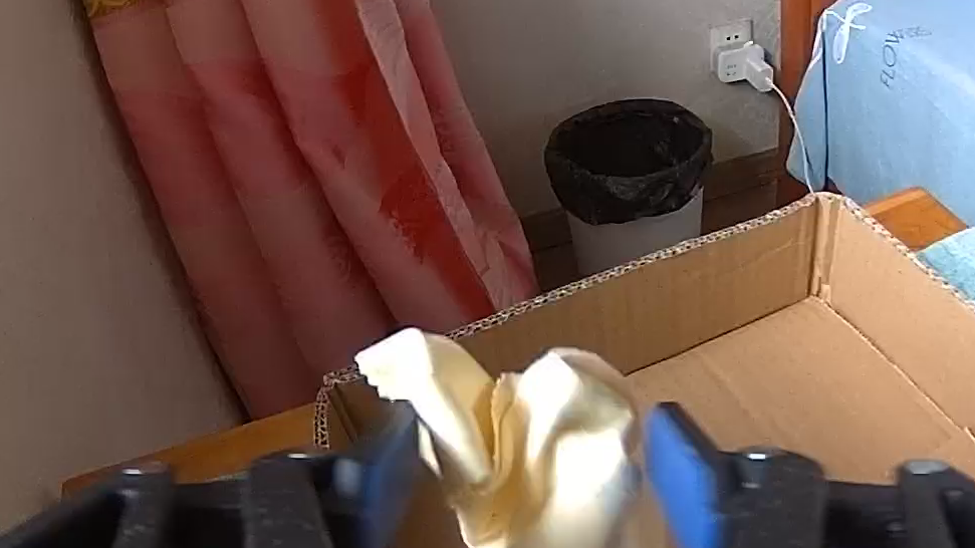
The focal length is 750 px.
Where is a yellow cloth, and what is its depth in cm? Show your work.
Location: (537, 452)
Opposite edges: (455, 510), (633, 402)
Apparent size = √((633 − 455)² + (510 − 402)²) = 208 px
Physical size ≈ 4.0 cm
Distance = focal length × physical size ÷ apparent size = 750 × 4.0 ÷ 208 = 14.4 cm
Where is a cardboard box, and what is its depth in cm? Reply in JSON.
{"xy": [793, 329], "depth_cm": 35.4}
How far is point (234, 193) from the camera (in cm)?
68.1
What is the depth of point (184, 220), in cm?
66.8
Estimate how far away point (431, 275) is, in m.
0.799
